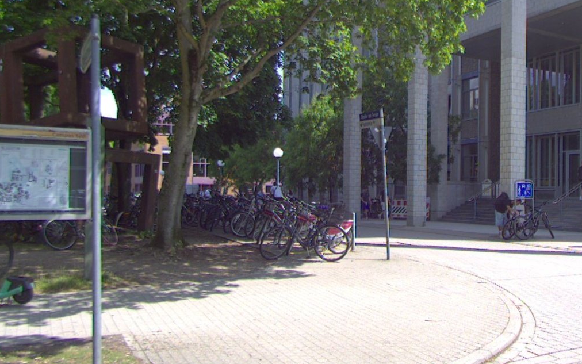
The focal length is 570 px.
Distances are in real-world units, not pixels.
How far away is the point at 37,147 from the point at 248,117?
38.3 ft

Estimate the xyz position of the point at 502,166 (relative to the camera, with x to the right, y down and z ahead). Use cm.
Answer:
(691, -50, 1780)

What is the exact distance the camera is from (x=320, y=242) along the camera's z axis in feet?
35.9

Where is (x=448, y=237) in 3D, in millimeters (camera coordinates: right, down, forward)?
(4698, 1575, 16343)

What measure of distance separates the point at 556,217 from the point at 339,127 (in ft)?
44.8

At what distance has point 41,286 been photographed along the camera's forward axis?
814 centimetres

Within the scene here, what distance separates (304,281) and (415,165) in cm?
1495

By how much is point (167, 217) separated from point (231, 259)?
58.7 inches

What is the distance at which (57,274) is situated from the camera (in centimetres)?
876

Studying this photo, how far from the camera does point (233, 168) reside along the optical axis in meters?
51.9

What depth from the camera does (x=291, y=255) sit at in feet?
36.7

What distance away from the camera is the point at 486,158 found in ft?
113

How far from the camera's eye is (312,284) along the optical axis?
846 cm

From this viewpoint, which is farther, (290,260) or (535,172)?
(535,172)

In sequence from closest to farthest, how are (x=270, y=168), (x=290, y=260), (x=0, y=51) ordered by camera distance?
(x=290, y=260)
(x=0, y=51)
(x=270, y=168)

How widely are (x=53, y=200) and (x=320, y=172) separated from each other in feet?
88.1

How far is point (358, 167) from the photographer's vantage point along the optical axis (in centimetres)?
2777

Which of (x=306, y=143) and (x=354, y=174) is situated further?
(x=306, y=143)

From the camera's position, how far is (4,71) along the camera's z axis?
568 inches

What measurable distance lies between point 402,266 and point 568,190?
22785mm

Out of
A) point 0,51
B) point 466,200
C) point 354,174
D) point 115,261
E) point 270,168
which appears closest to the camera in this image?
point 115,261

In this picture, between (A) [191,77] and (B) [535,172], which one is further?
(B) [535,172]

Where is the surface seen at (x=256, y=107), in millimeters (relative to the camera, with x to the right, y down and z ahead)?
(-1098, -2438, 19737)
